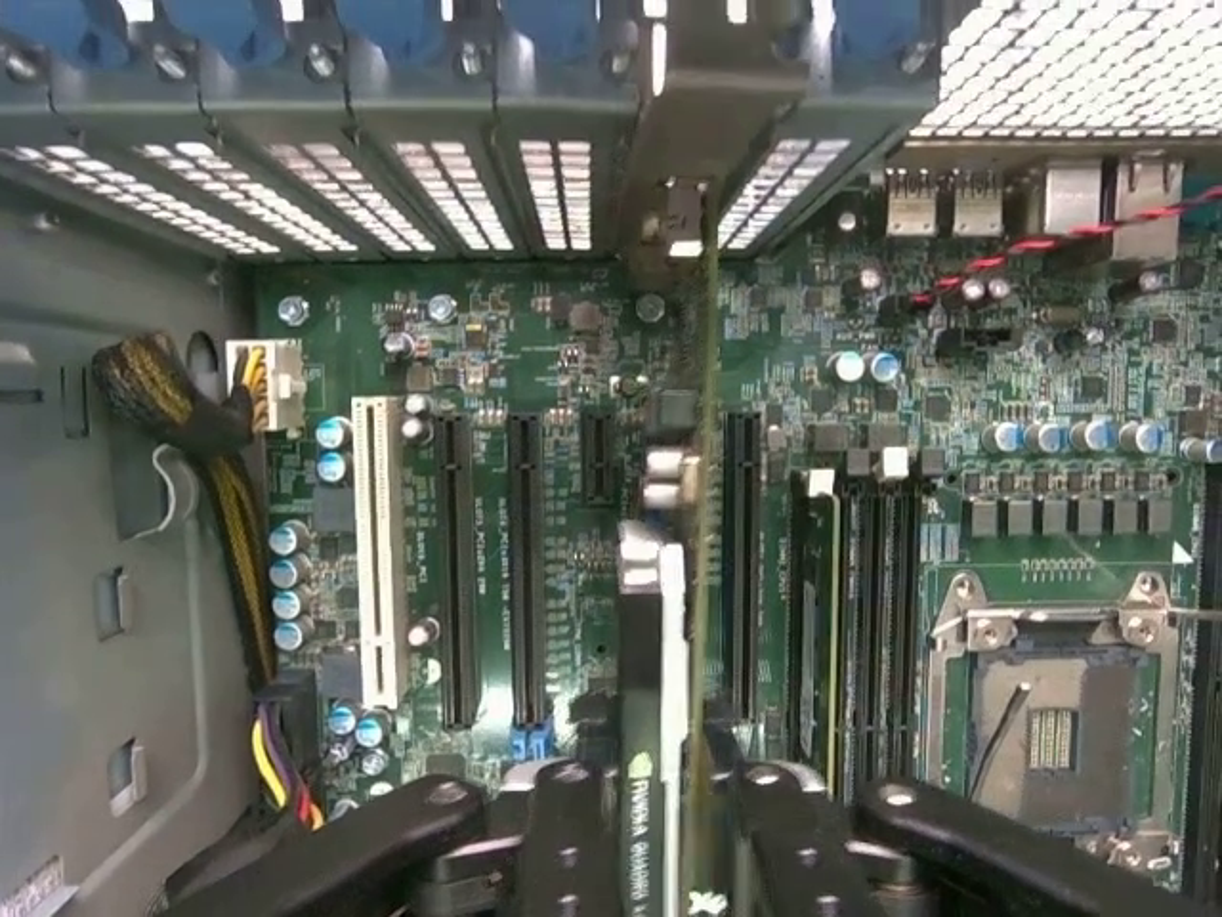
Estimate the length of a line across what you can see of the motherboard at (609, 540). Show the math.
True span ≈ 27.1 cm
Edge pixels: (273, 530), (1198, 560)
Apparent span = √((1198 − 273)² + (560 − 530)²) = 925 px
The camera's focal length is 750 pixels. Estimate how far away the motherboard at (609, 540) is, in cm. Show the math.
Distance from the camera = focal length × true span / apparent span = 750 × 27.1 / 925 = 22.0 cm
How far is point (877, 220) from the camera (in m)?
0.208
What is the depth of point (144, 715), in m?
0.169
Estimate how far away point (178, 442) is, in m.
0.152
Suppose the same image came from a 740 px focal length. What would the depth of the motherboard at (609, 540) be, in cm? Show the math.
Distance from the camera = focal length × true span / apparent span = 740 × 27.1 / 925 = 21.7 cm
